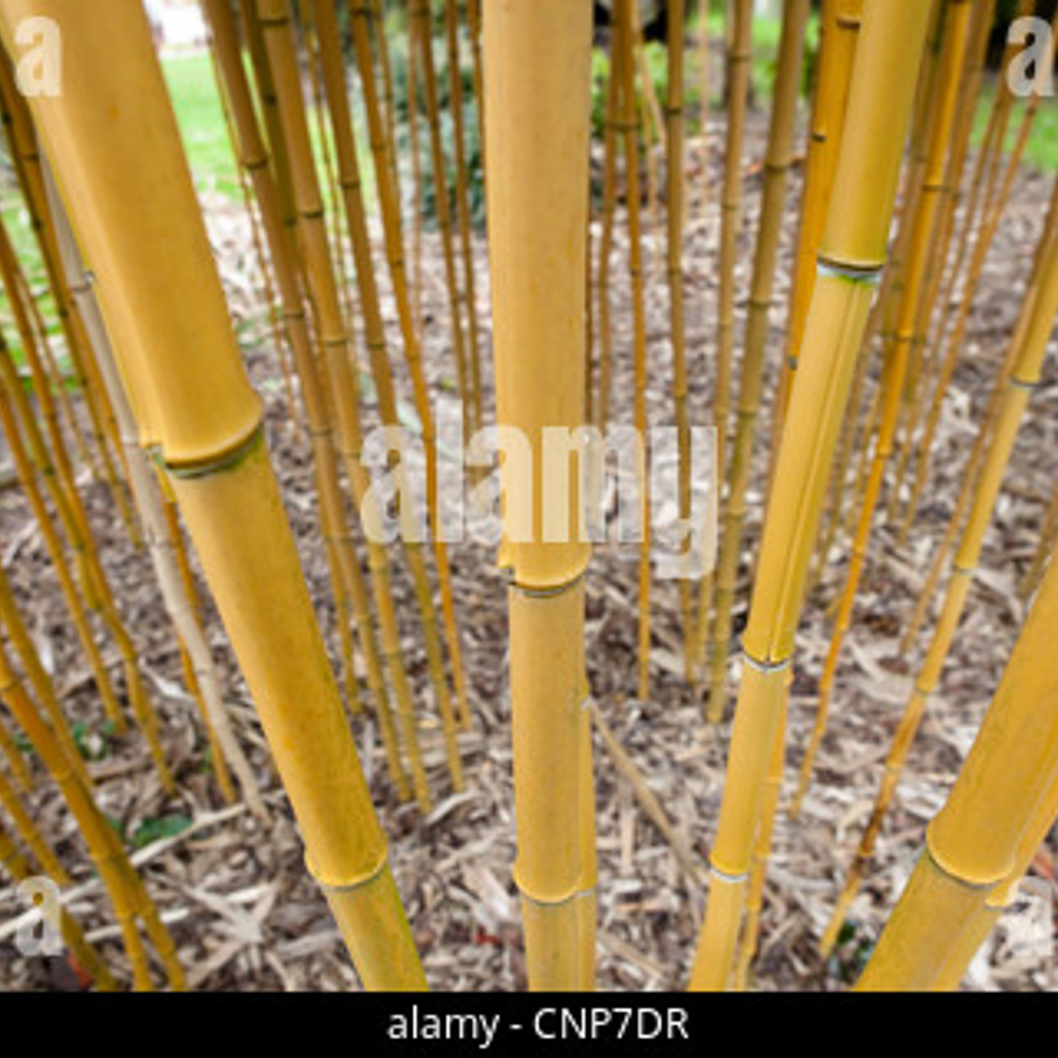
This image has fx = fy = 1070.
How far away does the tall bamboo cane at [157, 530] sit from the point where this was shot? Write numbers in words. One hundred fourteen centimetres
